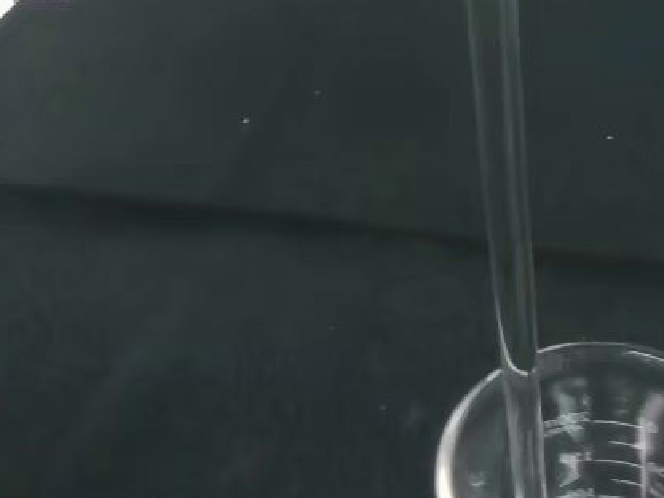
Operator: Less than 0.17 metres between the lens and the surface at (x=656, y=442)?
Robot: no
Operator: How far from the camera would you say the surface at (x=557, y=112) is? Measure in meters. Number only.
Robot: 0.444
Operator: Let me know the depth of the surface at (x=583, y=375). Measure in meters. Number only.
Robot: 0.231
